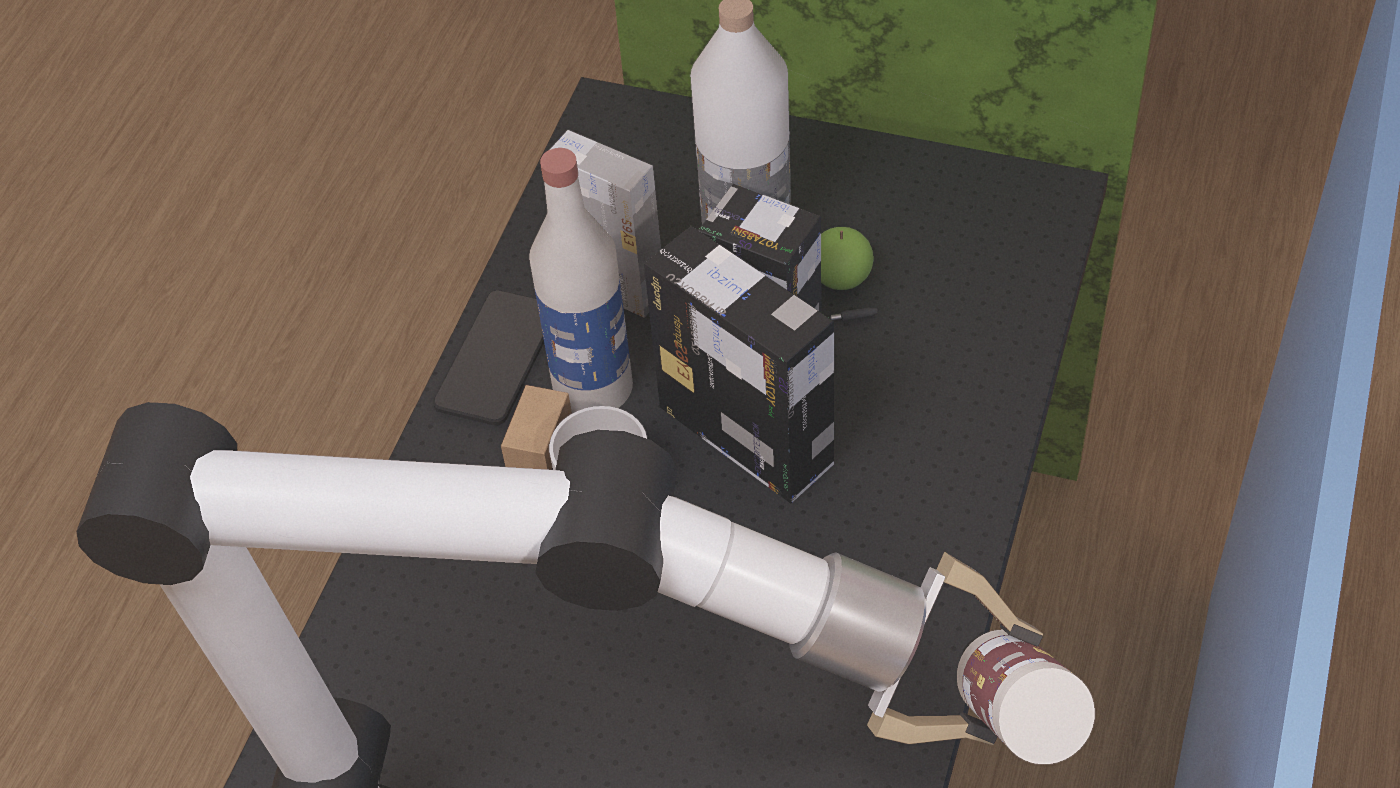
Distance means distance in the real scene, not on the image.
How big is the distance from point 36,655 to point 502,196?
968 millimetres

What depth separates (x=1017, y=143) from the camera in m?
2.23

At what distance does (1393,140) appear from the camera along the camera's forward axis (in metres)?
1.41

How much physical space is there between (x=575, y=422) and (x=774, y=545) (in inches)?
22.77

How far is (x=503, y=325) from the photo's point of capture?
1932mm

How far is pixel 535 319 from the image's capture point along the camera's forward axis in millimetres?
1935

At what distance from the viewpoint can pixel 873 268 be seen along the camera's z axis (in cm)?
196.3

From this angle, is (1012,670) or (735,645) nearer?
(1012,670)

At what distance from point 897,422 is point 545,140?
1.41 m

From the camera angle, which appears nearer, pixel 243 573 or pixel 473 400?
pixel 243 573

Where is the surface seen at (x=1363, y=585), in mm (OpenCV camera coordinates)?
(847, 244, 2547)

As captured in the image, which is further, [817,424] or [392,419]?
[392,419]

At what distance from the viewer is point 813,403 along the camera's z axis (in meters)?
1.72

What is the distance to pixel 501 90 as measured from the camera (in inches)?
125.81

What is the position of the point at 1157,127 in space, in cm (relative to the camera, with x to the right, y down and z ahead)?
(70.3, -41.0, 306.8)

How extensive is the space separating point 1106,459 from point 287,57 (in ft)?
4.92

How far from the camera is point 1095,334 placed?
243.1 centimetres

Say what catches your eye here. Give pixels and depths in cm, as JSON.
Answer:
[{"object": "phone", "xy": [493, 360], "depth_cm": 190.6}, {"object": "plug", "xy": [855, 314], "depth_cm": 191.8}]
